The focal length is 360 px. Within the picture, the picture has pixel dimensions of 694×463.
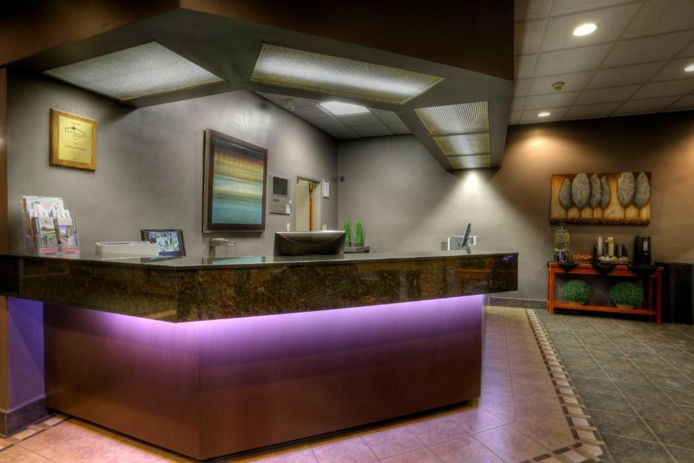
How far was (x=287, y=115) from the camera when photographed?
18.2 ft

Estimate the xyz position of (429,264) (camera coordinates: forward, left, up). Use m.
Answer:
(2.23, -0.51, -0.21)

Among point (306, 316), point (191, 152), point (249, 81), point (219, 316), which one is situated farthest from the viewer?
point (191, 152)

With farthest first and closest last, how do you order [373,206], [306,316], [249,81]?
[373,206] → [249,81] → [306,316]

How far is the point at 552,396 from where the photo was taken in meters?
2.81

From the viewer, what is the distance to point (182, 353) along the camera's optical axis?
193cm

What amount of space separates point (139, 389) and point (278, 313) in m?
1.01

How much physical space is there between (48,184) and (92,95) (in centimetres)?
79

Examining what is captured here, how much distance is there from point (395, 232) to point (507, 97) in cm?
440

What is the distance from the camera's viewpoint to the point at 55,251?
2338 millimetres

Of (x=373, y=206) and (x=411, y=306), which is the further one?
(x=373, y=206)

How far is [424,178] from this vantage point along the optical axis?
22.7 ft

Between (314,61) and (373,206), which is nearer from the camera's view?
(314,61)

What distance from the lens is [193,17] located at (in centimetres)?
175

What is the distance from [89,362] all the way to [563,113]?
661 cm

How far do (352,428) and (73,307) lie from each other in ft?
6.30

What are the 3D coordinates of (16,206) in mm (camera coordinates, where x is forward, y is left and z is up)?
(2312, 2132, 162)

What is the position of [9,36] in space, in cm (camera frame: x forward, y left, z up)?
(230, 217, 125)

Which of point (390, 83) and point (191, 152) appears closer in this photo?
point (390, 83)

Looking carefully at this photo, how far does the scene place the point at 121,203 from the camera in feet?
10.0

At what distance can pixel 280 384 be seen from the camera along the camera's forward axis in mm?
2062

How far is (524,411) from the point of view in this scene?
2574 mm

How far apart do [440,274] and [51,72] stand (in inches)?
116
